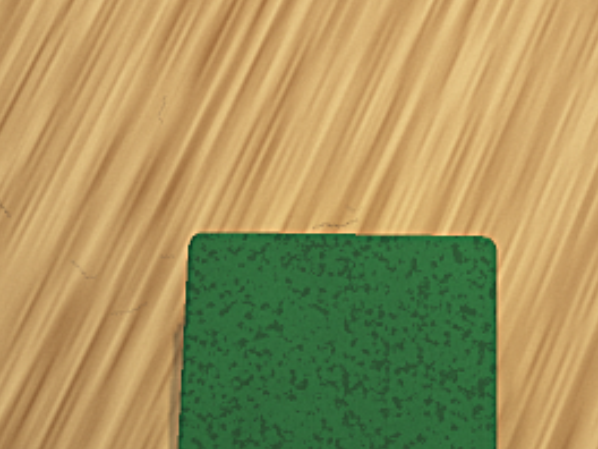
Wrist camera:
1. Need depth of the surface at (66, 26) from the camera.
about 28.4 cm
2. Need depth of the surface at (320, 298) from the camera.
about 22.9 cm
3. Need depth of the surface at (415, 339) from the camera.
about 22.6 cm
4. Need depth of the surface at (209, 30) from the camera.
about 28.0 cm
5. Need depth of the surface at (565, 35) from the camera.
about 27.1 cm
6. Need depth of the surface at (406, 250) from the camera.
about 23.0 cm
